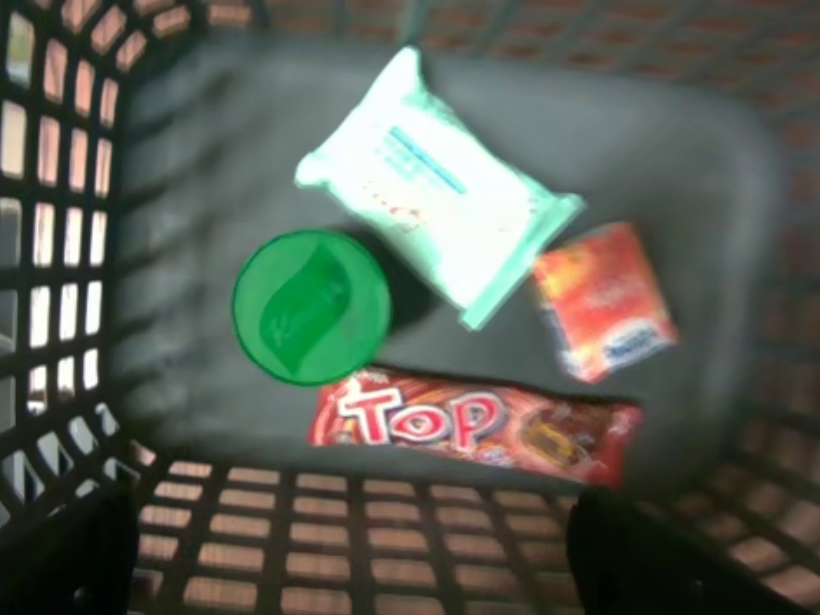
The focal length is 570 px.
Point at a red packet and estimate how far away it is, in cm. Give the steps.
Position in the image: (594, 277)
Opposite edges: (575, 242), (626, 364)
Span in the image = √((626 - 575)² + (364 - 242)²) = 132 px
Physical span ≈ 7.0 cm
Depth = focal length · physical span / span in the image = 570 · 7.0 / 132 = 30.2 cm
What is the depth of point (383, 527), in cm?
26.2
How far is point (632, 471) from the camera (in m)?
0.319
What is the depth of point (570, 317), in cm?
29.8
